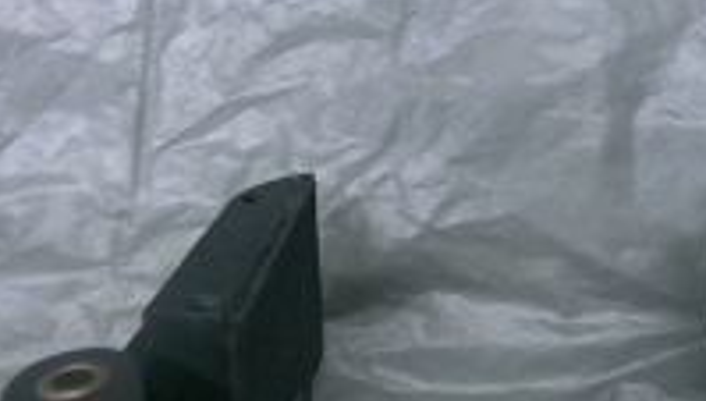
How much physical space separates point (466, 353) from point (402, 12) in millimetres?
57

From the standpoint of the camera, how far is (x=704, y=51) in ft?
0.415

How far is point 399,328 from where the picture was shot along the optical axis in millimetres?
104

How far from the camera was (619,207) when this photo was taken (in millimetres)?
108

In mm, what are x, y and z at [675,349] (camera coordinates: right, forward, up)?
(42, 95, -19)

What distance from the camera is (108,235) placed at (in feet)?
0.407

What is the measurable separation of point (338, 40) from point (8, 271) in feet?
0.214

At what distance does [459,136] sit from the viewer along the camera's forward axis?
0.113 meters

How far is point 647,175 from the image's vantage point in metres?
0.108

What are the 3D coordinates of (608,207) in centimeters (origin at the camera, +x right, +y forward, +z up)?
(3.8, 11.0, -0.1)

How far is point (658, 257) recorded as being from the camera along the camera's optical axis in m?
0.100

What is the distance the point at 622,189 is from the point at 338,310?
0.045m

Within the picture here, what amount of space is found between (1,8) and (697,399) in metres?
0.132

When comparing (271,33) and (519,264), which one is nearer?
(519,264)

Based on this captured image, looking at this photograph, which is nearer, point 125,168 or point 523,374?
point 523,374

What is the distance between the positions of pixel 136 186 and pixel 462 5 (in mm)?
59

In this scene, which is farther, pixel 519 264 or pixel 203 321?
pixel 519 264

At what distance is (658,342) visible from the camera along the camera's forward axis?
3.77 inches

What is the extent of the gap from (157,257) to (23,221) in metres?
0.031

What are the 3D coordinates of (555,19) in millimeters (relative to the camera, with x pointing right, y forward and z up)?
(33, 122, 29)

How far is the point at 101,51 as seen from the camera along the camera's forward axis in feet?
0.463

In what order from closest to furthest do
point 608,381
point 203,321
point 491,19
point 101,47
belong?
point 203,321 < point 608,381 < point 491,19 < point 101,47

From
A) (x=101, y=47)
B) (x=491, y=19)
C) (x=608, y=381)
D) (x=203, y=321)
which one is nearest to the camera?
(x=203, y=321)
